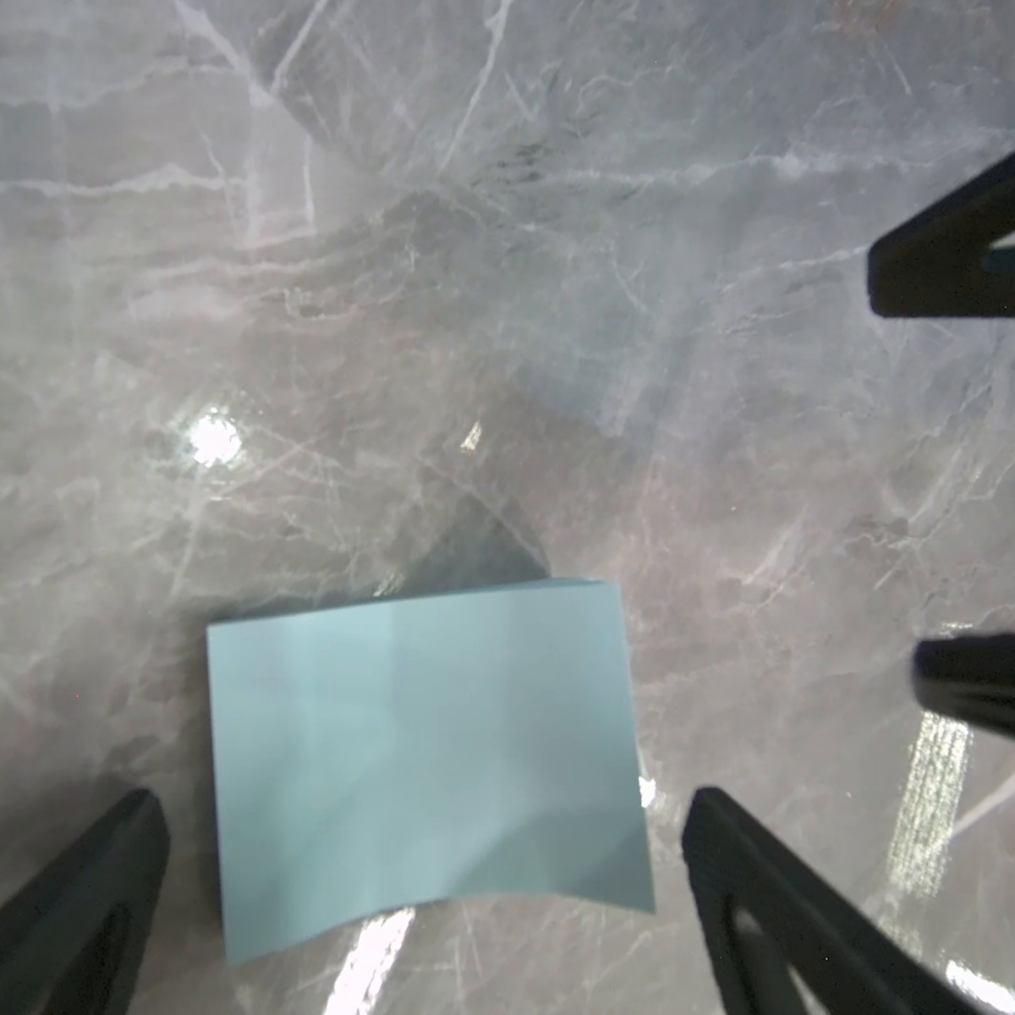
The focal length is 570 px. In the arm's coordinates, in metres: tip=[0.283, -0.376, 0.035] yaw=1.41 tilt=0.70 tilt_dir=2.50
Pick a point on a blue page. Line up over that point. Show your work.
Blue page: at (426, 752)
Spot straight below the gripper: (407, 796)
Gap right in the picture ≈ 0.004 m
Gap up in the picture ≈ 0.007 m
Picture right, in the arm's axes = (cos(yaw), sin(yaw)) = (cos(1.41), sin(1.41)) = (0.160, 0.987)
Picture up, in the arm's axes = (-sin(yaw), cos(yaw)) = (-0.987, 0.160)
Move = gap right × picture right + gap up × picture up = 0.004 × (0.160, 0.987) + 0.007 × (-0.987, 0.160) = (-0.006, 0.005) m
Goal = tip + move = (0.283, -0.376) + (-0.006, 0.005) = (0.277, -0.371) m
Length of the move = √((-0.006)² + 0.005²) = 0.008 m
Lined up already (within 0.02 m)? 0.008 < 0.02, so yes
